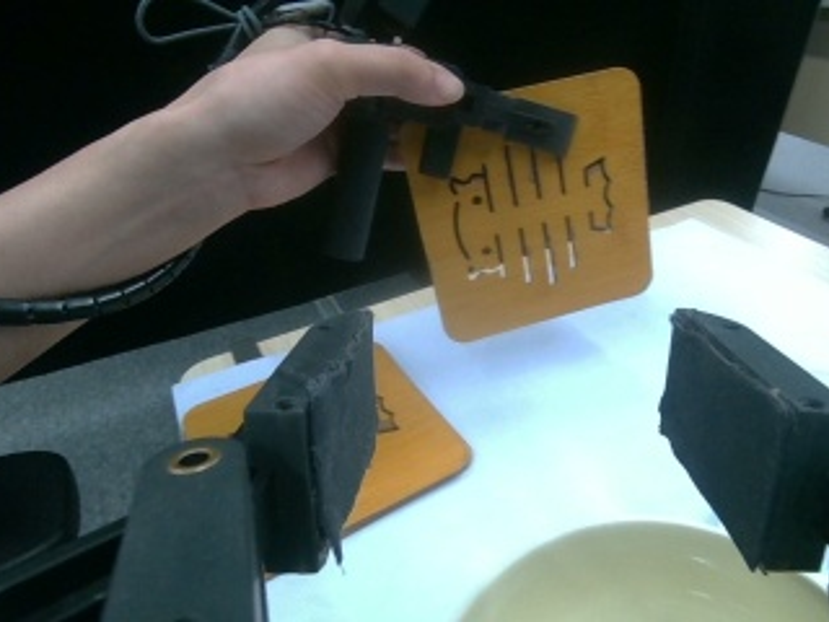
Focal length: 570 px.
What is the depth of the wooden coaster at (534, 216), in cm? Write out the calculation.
True size ≈ 13.8 cm
Edge pixels: (421, 233), (644, 177)
Size in the image = √((644 - 421)² + (233 - 177)²) = 230 px
Distance from the camera = focal length × true size / size in the image = 570 × 13.8 / 230 = 34.2 cm
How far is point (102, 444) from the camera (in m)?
1.227
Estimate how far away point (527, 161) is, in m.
0.323
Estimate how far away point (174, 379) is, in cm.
139.0
